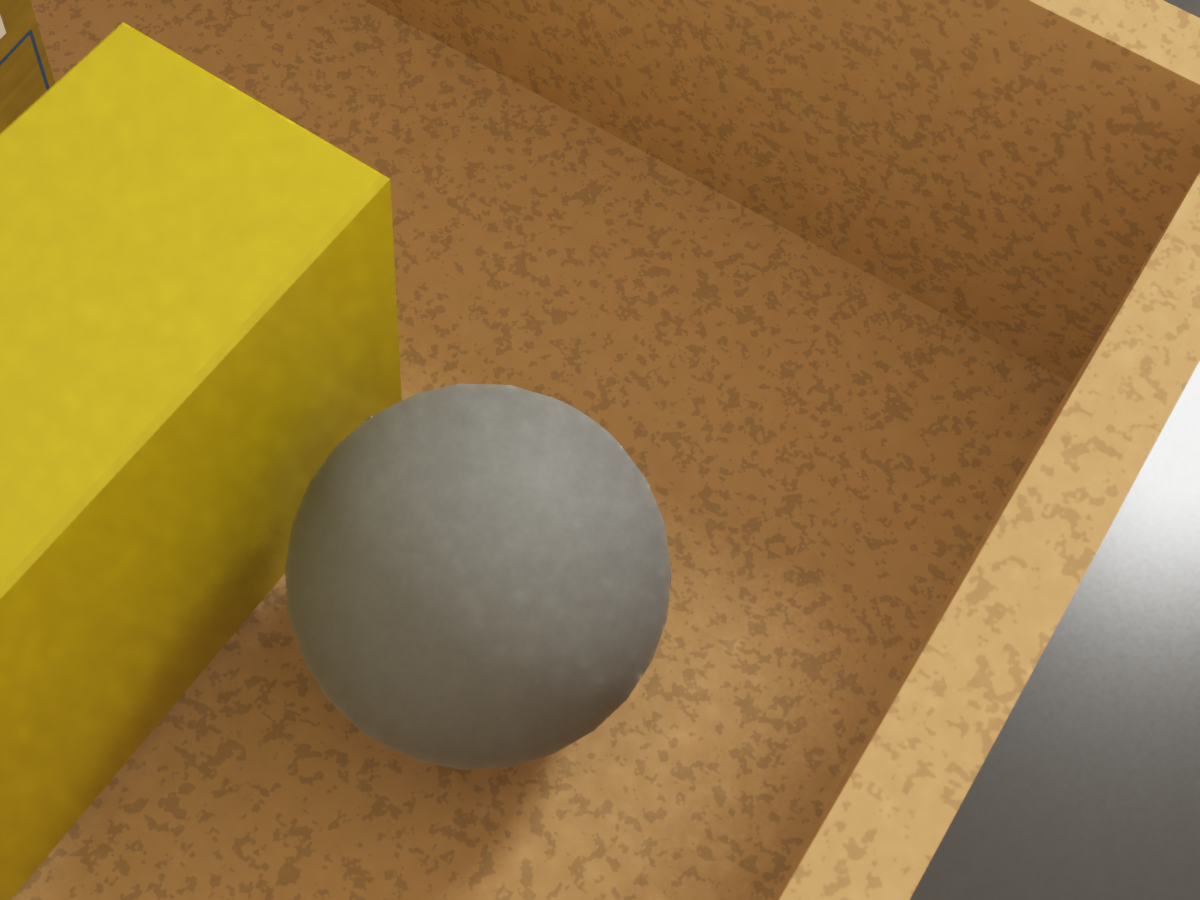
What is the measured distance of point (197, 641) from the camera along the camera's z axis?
0.818ft

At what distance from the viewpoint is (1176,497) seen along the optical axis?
290 mm

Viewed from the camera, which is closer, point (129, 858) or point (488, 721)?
point (488, 721)

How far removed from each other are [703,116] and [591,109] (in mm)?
25

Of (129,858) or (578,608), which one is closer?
(578,608)

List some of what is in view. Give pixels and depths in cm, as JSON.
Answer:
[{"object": "ball", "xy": [478, 576], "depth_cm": 21.4}]

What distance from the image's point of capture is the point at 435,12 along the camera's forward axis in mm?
314

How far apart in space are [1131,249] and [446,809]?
0.432ft

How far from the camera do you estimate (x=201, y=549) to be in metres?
0.233

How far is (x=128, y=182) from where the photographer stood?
0.715ft

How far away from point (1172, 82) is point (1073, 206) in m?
0.031

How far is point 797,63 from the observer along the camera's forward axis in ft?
0.893

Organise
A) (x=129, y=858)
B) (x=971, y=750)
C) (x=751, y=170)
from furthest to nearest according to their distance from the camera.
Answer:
(x=751, y=170) → (x=129, y=858) → (x=971, y=750)

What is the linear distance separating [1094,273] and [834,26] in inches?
2.20

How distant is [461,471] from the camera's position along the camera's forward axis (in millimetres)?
218

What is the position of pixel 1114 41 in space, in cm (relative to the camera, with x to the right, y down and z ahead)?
(6.9, -5.5, 23.5)

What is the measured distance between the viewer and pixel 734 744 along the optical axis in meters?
0.259

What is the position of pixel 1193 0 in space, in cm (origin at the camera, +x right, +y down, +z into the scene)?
(11.8, -8.9, 34.5)
